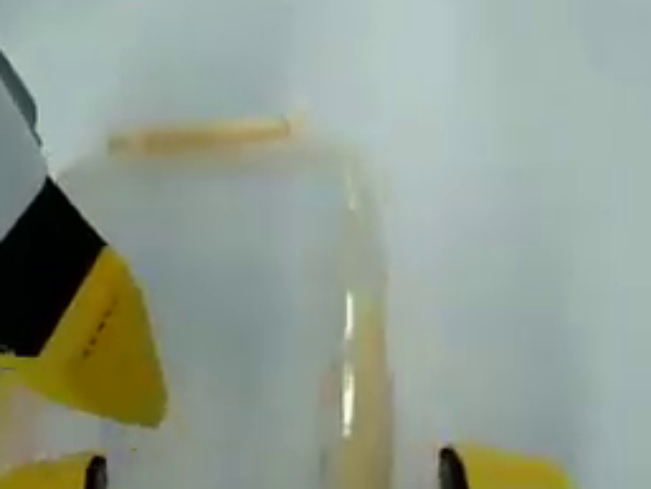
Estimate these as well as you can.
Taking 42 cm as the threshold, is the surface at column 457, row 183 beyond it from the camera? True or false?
False.
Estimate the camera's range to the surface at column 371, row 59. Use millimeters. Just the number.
252
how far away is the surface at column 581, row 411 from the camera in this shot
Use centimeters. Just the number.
17.4
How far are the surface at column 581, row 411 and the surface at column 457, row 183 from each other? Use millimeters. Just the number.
104
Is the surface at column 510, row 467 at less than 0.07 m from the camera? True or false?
False.
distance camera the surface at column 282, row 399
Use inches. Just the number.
7.7
